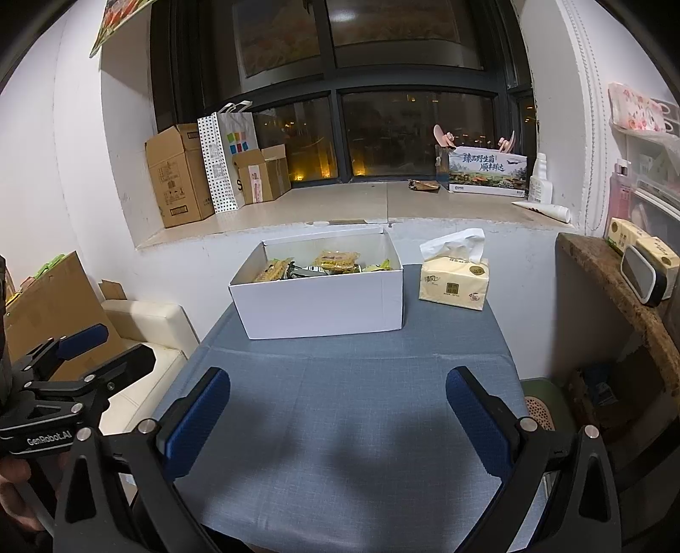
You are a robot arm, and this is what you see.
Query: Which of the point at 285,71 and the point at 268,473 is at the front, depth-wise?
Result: The point at 268,473
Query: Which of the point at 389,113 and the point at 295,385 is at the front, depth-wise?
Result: The point at 295,385
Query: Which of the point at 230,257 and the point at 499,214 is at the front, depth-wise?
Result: The point at 499,214
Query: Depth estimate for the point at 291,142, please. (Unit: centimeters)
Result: 106.1 cm
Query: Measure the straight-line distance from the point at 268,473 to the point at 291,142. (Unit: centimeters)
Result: 118.4 cm
